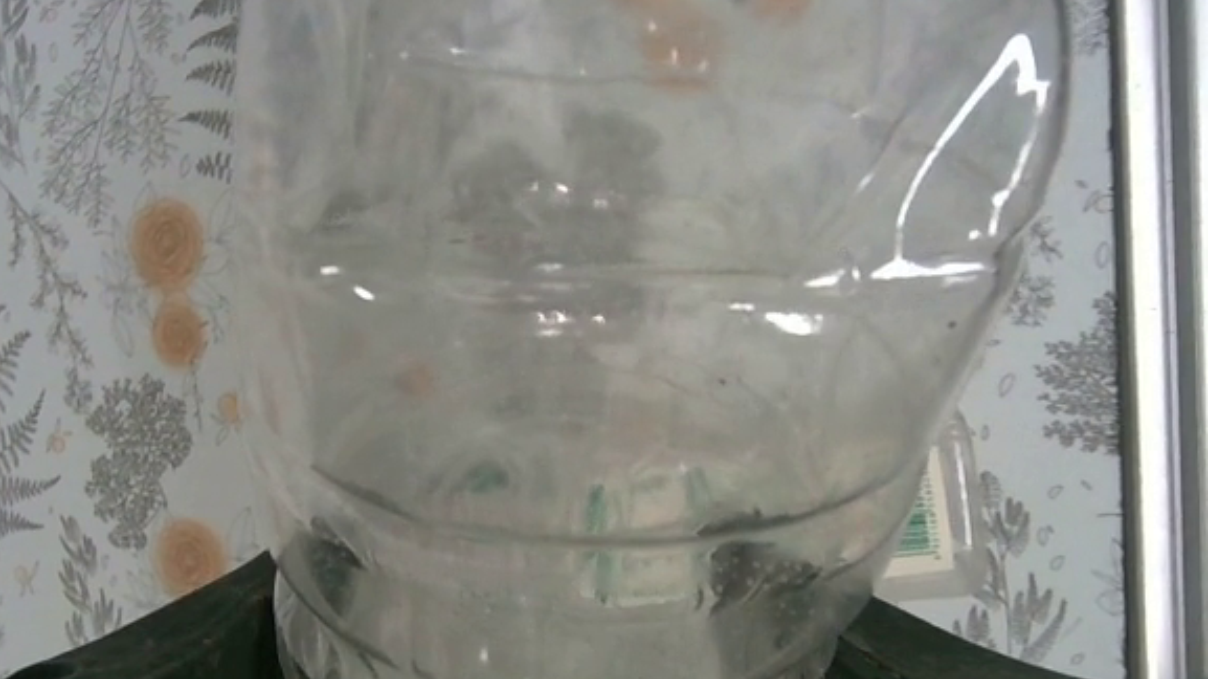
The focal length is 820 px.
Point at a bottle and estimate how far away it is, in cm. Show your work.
Pixel: (637, 208)
Opposite edges: (248, 417), (943, 417)
Size in the image = 943 − 248 = 695 px
Physical size ≈ 27.7 cm
Depth = focal length × physical size / size in the image = 820 × 27.7 / 695 = 32.7 cm
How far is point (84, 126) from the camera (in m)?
0.38
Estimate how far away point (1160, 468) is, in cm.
27.1
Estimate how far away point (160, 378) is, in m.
0.38
